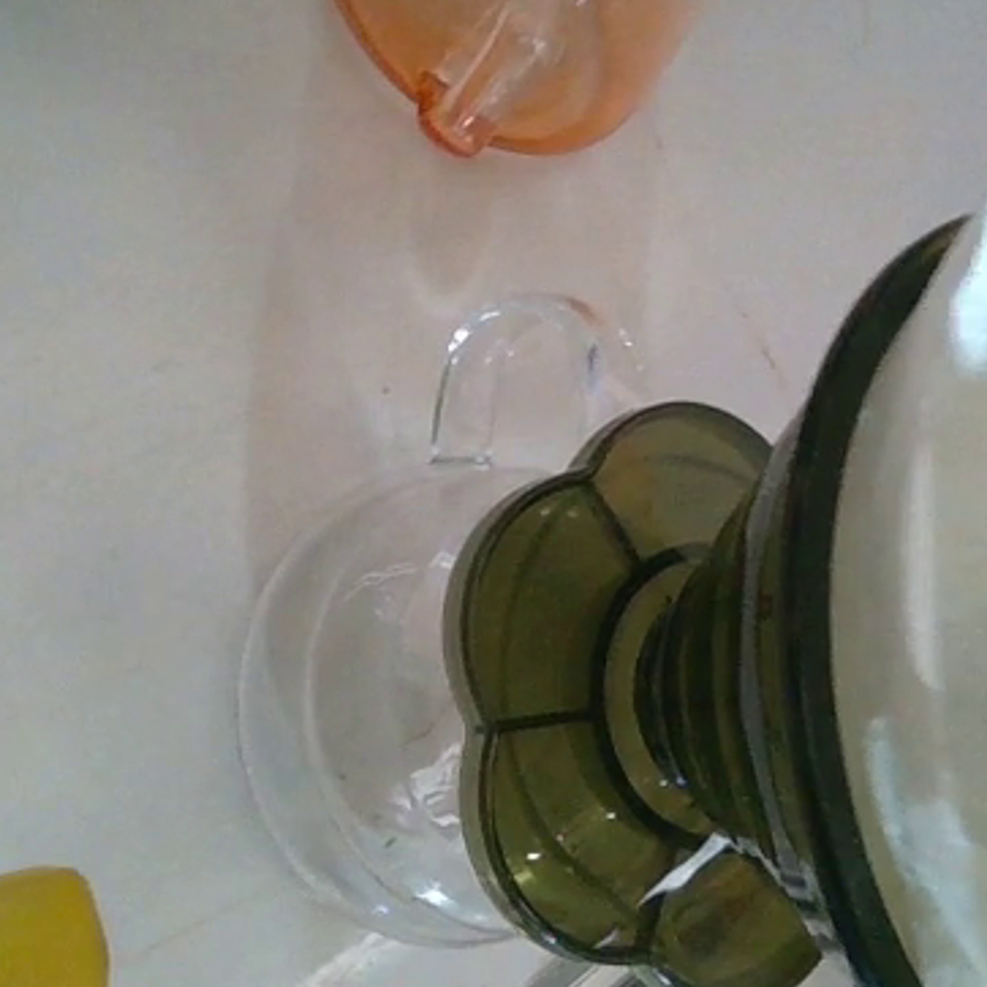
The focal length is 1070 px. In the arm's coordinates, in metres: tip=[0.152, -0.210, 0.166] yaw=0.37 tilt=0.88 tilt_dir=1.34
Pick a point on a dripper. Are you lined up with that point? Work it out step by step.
Dripper: at (585, 694)
Going straight down, the gripper lands at: (158, 849)
Gap right in the image ≈ 0.037 m
Gap up in the image ≈ 0.025 m
Image right, in the arm's axes = (cos(yaw), sin(yaw)) = (cos(0.37), sin(0.37)) = (0.932, 0.362)
Image up, in the arm's axes = (-sin(yaw), cos(yaw)) = (-0.362, 0.932)
Move = gap right × image right + gap up × image up = 0.037 × (0.932, 0.362) + 0.025 × (-0.362, 0.932) = (0.025, 0.037) m
Goal = tip + move = (0.152, -0.210) + (0.025, 0.037) = (0.177, -0.173) m
Distance to move = √(0.025² + 0.037²) = 0.045 m
Lined up (within 0.02 m)? 0.045 ≥ 0.02, so no
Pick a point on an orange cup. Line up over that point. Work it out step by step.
Orange cup: at (534, 12)
Going straight down, the gripper lands at: (158, 849)
Gap right in the image ≈ 0.042 m
Gap up in the image ≈ 0.165 m
Image right, in the arm's axes = (cos(yaw), sin(yaw)) = (cos(0.37), sin(0.37)) = (0.932, 0.362)
Image up, in the arm's axes = (-sin(yaw), cos(yaw)) = (-0.362, 0.932)
Move = gap right × image right + gap up × image up = 0.042 × (0.932, 0.362) + 0.165 × (-0.362, 0.932) = (-0.021, 0.169) m
Goal = tip + move = (0.152, -0.210) + (-0.021, 0.169) = (0.131, -0.041) m
Distance to move = √((-0.021)² + 0.169²) = 0.170 m
Lined up already (within 0.02 m)? 0.170 ≥ 0.02, so no
